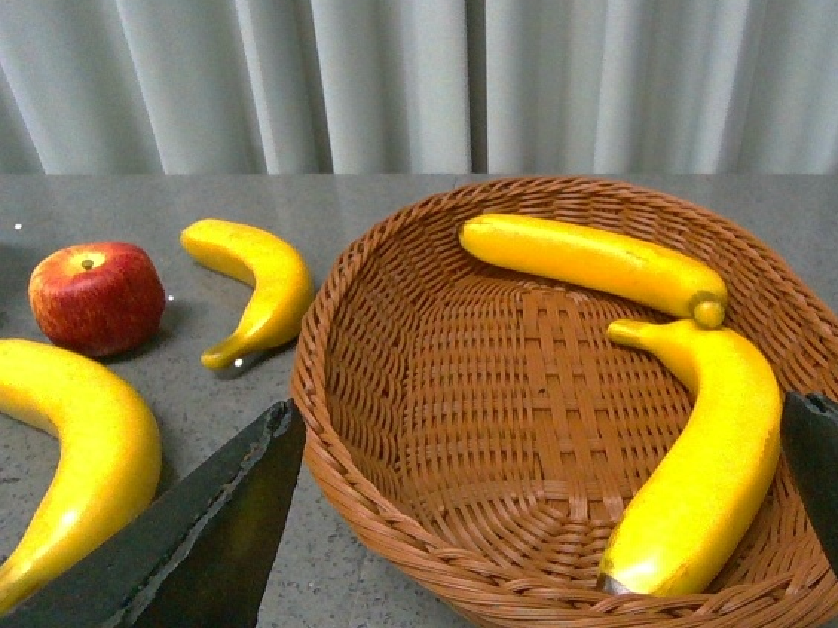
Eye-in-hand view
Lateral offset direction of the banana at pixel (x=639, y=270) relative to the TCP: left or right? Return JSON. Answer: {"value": "right"}
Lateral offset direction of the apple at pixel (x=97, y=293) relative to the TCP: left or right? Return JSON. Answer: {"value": "left"}
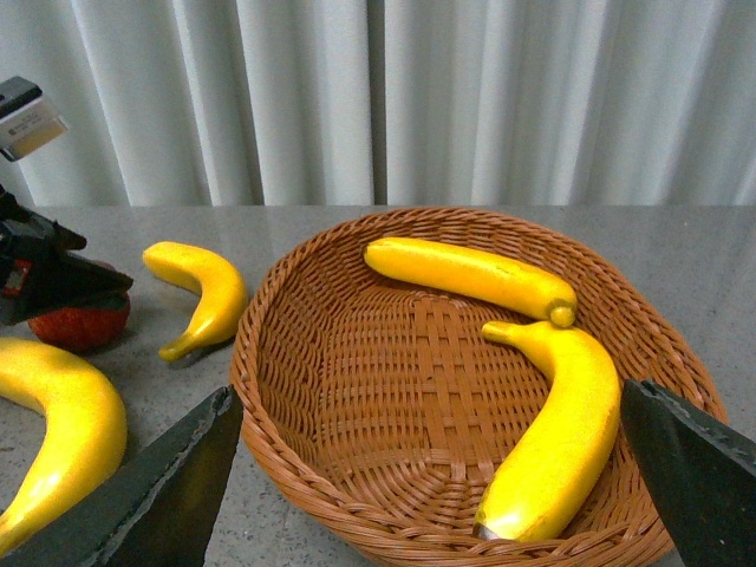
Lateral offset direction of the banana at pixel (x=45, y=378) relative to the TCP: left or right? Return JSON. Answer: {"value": "left"}
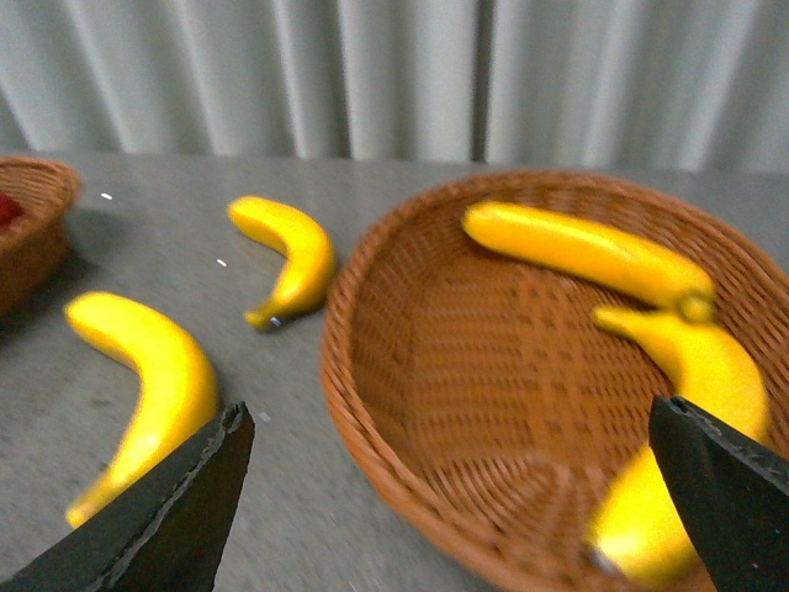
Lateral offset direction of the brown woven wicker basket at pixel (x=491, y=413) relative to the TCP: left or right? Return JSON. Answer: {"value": "right"}
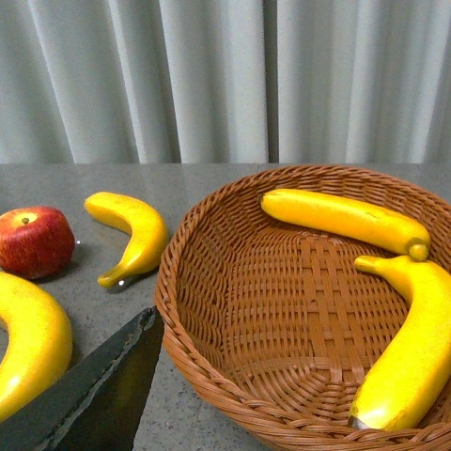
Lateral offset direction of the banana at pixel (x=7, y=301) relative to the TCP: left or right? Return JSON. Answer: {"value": "left"}
